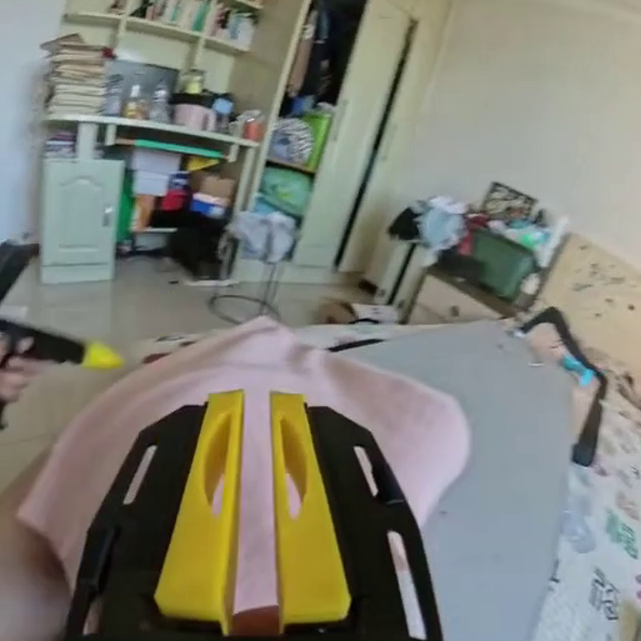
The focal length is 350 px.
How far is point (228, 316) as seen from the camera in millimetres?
2105

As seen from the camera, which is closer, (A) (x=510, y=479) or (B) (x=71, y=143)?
(A) (x=510, y=479)

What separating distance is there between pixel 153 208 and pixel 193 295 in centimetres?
81.2

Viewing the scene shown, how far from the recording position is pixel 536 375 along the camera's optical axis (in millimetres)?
1127

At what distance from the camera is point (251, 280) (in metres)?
2.763

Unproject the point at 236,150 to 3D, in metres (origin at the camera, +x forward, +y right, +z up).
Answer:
(2.372, -0.542, 1.230)

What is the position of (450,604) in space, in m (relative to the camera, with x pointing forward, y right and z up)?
(0.244, 0.133, -0.244)

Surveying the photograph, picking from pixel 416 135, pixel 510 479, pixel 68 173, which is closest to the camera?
pixel 510 479

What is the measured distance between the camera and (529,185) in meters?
2.524

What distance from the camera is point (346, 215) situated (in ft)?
10.225

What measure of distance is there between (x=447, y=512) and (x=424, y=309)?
2.168m

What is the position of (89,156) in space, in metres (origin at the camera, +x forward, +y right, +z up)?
(1.731, -1.296, 1.056)

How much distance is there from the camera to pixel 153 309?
1.922 meters

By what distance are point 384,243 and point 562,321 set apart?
1.912 m

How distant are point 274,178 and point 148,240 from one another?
1.121 m

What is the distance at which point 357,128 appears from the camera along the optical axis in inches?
108.60

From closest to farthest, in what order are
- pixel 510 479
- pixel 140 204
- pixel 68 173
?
pixel 510 479 < pixel 68 173 < pixel 140 204

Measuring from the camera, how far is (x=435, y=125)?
2998 mm

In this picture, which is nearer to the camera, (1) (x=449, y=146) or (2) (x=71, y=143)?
(2) (x=71, y=143)

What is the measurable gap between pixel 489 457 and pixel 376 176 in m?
2.948

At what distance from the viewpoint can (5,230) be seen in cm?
196.3

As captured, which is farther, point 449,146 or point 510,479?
point 449,146

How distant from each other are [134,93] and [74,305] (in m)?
1.349
